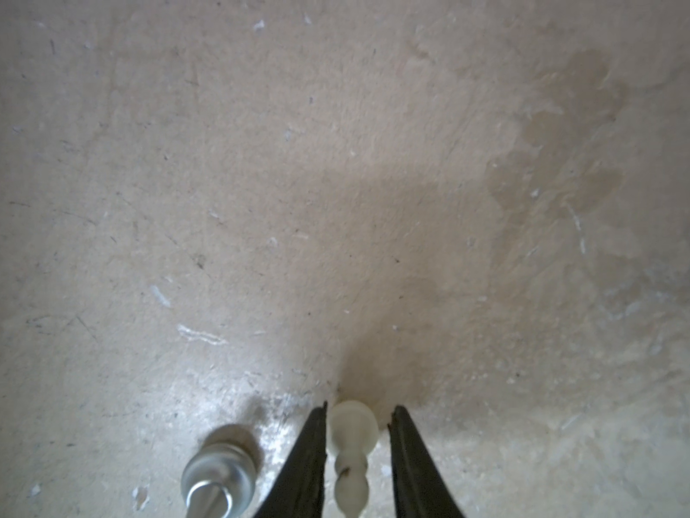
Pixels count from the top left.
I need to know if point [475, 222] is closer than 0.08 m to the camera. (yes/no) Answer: No.
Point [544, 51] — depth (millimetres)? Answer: 96 mm.
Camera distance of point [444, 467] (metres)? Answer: 0.111 m.
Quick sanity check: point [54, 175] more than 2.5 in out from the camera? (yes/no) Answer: Yes.
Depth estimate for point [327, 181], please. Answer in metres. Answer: 0.101 m.
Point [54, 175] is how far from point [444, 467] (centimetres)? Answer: 17.0 cm.
